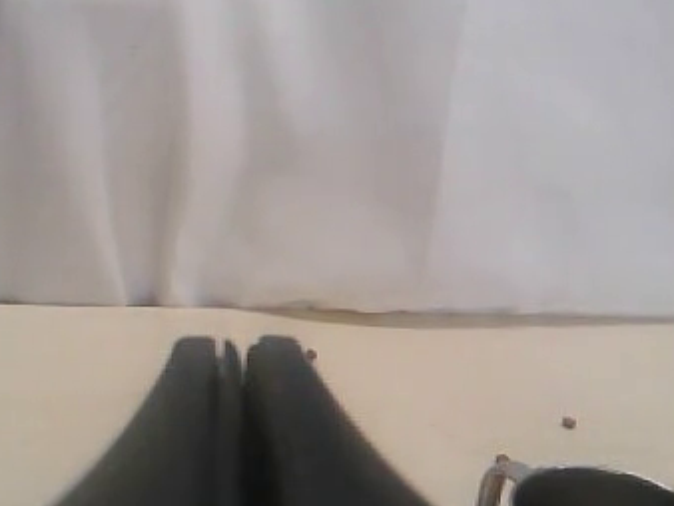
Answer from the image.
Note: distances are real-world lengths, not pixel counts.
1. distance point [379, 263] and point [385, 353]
0.069 m
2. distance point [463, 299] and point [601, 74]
0.186 m
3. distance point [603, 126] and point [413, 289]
0.176 m
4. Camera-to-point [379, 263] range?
0.710 m
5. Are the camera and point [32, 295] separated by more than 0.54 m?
yes
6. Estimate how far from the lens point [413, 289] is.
0.722 m
